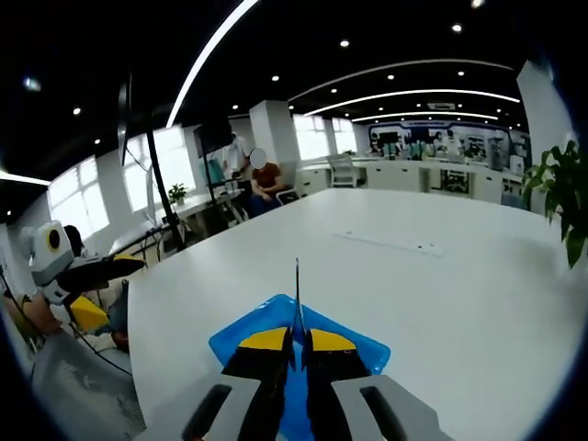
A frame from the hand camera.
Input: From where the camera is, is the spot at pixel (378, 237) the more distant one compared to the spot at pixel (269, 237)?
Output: no
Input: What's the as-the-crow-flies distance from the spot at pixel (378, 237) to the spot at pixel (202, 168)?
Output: about 1.896 m
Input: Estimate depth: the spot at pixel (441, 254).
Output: about 0.337 m
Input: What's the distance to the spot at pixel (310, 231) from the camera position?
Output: about 0.580 m
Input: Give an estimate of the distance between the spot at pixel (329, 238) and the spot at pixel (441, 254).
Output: about 0.292 m
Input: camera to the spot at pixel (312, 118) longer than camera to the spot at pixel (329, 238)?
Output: yes
